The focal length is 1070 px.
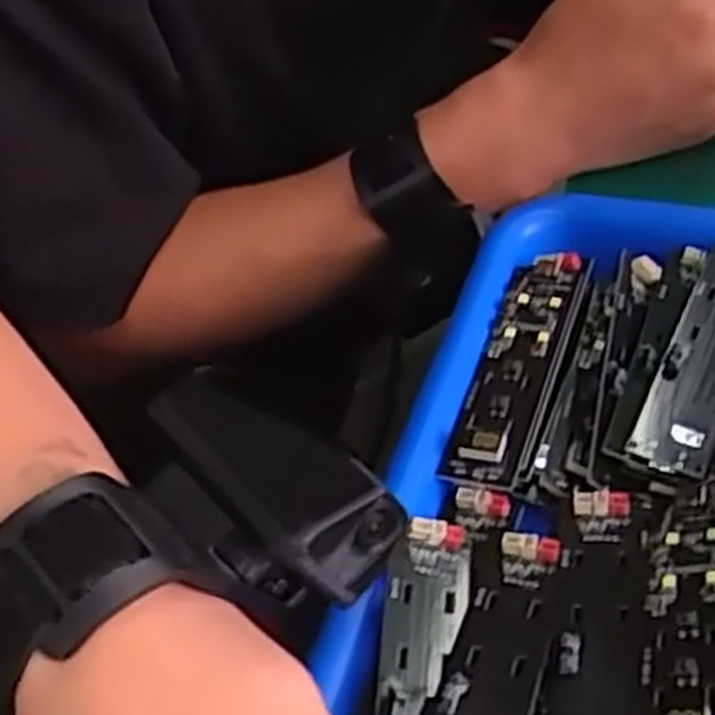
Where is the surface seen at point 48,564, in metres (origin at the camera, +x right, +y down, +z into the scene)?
(-0.063, 0.042, 0.220)

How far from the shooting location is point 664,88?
17.16 inches

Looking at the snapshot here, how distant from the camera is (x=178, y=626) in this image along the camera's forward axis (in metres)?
0.224

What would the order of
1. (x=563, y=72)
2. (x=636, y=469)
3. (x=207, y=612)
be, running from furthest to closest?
(x=563, y=72) → (x=636, y=469) → (x=207, y=612)

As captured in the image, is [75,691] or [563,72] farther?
[563,72]

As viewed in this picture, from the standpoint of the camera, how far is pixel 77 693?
211 mm

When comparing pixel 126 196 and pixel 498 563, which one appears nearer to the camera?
pixel 498 563

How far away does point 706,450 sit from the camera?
11.98 inches

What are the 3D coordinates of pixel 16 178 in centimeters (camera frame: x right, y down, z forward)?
(-14.0, -7.3, 44.9)

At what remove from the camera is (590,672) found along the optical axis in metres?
0.262

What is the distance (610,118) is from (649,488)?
7.80 inches

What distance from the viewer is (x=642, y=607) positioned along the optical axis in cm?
27.3

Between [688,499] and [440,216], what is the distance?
0.662 feet

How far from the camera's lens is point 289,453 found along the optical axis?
0.258 m

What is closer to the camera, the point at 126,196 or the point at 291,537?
the point at 291,537

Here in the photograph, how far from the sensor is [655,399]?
31.9 cm

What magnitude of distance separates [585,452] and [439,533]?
0.055 m

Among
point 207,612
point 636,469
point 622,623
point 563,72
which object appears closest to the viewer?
point 207,612

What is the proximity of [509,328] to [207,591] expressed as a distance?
15.2 centimetres

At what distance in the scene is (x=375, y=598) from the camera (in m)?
0.283

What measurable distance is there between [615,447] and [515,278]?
7.8 cm

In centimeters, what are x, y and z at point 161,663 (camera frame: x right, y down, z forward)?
(-3.9, 6.1, 21.4)

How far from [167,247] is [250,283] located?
0.043 meters
